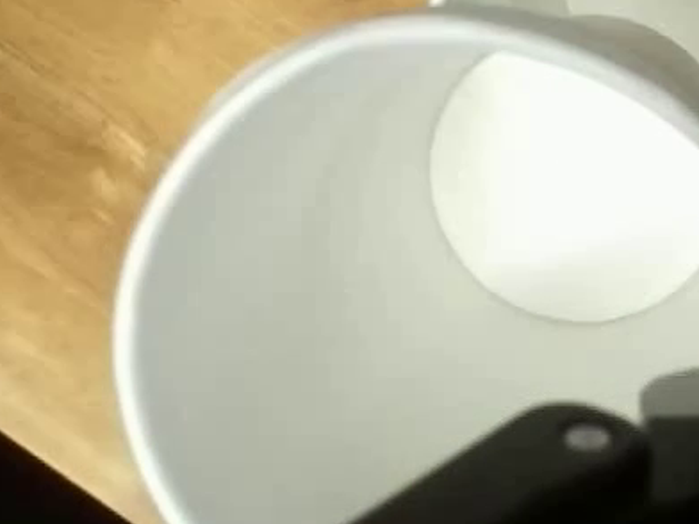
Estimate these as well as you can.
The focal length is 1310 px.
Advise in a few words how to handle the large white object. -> Grip the rim or side gently.
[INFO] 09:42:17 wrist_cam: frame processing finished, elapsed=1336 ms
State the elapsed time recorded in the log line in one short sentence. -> The elapsed time was 1336 ms.
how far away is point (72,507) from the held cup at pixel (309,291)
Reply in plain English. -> Straight-line distance, the held cup at pixel (309,291) to point (72,507): 108.0 cm.
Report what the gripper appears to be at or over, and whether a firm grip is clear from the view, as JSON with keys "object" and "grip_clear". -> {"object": "white cup", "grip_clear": false}
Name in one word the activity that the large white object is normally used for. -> Drinking
